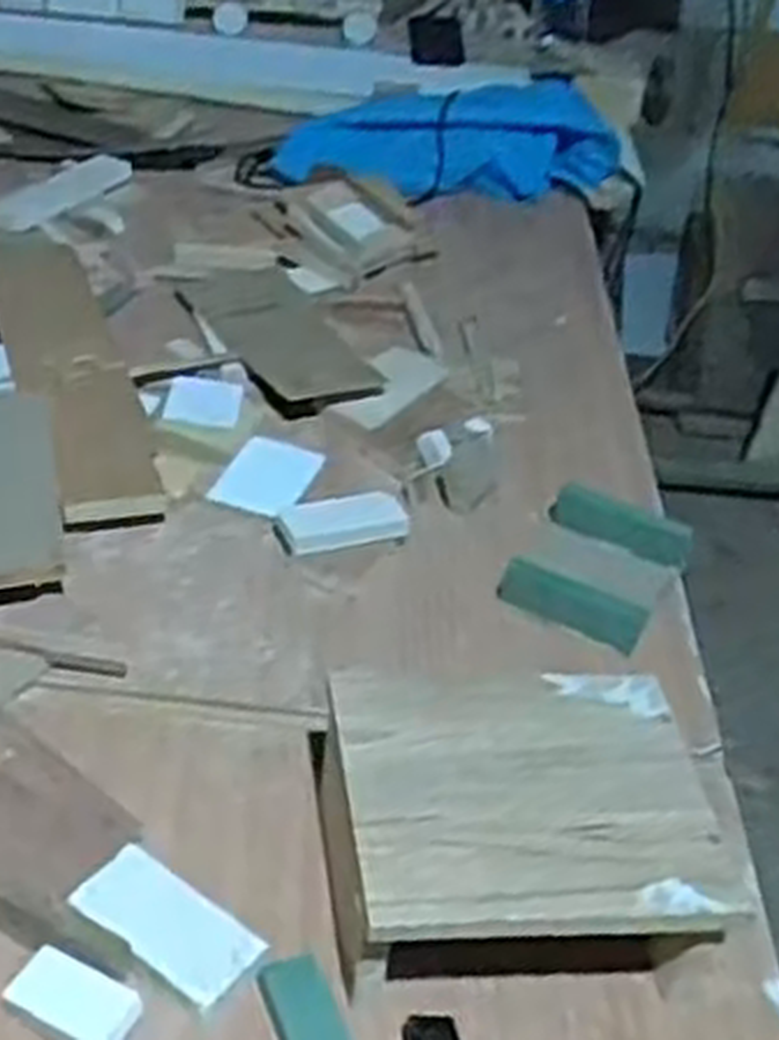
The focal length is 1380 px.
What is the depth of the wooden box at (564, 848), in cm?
87.0
